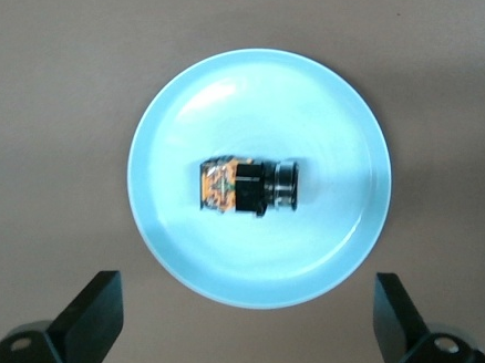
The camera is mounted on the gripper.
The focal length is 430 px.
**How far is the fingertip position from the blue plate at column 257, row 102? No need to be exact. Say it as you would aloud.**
Sixteen centimetres.

